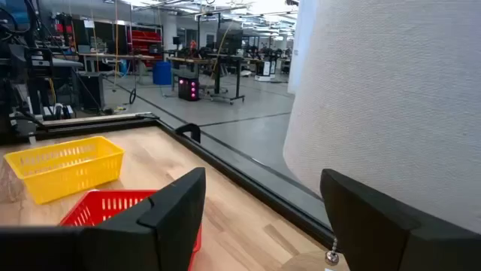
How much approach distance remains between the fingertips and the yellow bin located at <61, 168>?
Around 9.4 in.
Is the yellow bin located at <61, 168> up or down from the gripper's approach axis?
Down.
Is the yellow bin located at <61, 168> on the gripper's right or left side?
Left.
